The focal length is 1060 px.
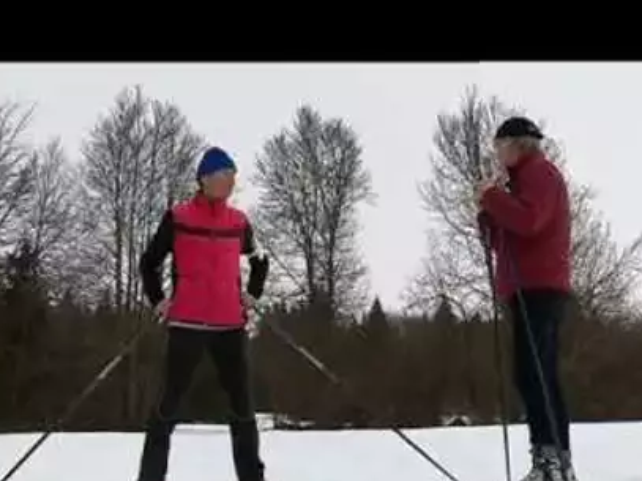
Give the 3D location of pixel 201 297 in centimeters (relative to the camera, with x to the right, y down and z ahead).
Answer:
(-42, 20, 370)

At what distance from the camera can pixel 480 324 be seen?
523 inches

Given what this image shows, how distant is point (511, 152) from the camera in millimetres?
3375

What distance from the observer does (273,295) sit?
37.8 feet

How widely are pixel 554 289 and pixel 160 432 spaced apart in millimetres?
1438

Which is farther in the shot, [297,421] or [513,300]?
[297,421]

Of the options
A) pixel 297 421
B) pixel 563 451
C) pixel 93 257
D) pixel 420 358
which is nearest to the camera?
pixel 563 451

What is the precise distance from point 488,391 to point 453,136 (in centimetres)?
372

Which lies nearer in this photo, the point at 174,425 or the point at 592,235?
the point at 174,425

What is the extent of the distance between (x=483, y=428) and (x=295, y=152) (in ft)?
32.3

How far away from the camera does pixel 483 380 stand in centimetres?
1270

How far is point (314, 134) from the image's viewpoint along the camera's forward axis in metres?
16.3

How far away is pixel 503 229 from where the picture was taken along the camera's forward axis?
3341mm

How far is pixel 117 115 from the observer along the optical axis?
630 inches

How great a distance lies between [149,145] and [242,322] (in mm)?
12165

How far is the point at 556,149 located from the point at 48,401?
27.7 feet

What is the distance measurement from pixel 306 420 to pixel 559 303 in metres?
7.36

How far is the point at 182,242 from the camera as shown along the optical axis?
148 inches

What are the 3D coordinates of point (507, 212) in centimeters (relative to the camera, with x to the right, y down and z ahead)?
(57, -9, 323)

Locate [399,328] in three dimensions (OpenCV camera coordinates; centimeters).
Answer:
(109, 122, 1461)

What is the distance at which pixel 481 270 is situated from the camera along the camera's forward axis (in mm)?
14754

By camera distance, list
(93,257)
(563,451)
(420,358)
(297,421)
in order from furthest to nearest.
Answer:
(93,257) > (420,358) > (297,421) > (563,451)

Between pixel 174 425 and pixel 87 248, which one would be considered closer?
pixel 174 425
